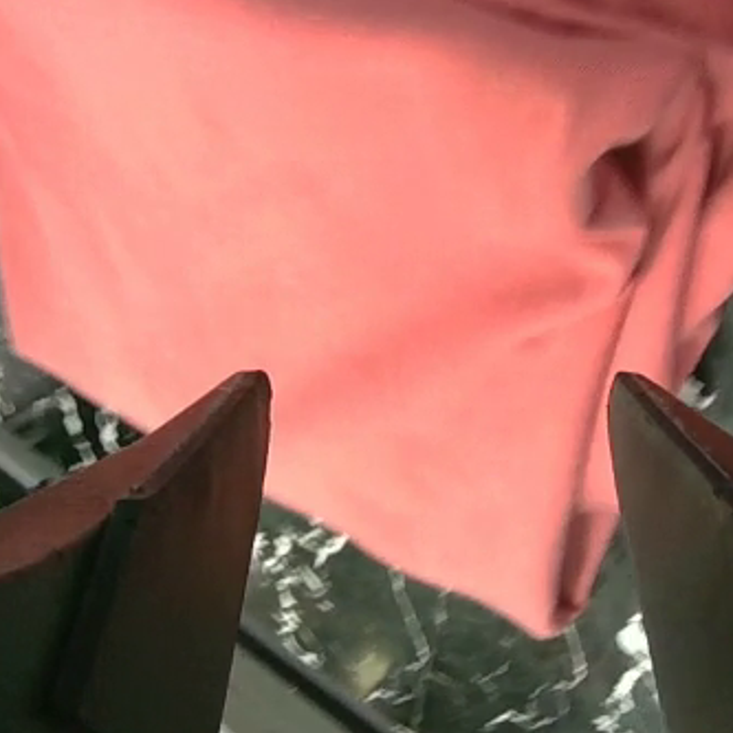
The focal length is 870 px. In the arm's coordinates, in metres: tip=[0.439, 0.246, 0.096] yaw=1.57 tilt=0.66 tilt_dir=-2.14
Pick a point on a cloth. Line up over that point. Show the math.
Cloth: at (425, 122)
Spot straight below the gripper: (576, 257)
Offset right in the picture ≈ -0.031 m
Offset up in the picture ≈ 0.028 m
Picture right, in the arm's axes = (cos(yaw), sin(yaw)) = (cos(1.57), sin(1.57)) = (0.001, 1.000)
Picture up, in the arm's axes = (-sin(yaw), cos(yaw)) = (-1.000, 0.001)
Move = offset right × picture right + offset up × picture up = -0.031 × (0.001, 1.000) + 0.028 × (-1.000, 0.001) = (-0.028, -0.031) m
New position = tip + move = (0.439, 0.246) + (-0.028, -0.031) = (0.411, 0.215) m
Length of the move = √((-0.028)² + (-0.031)²) = 0.042 m
Lined up before the move (within 0.02 m)? 0.042 ≥ 0.02, so no
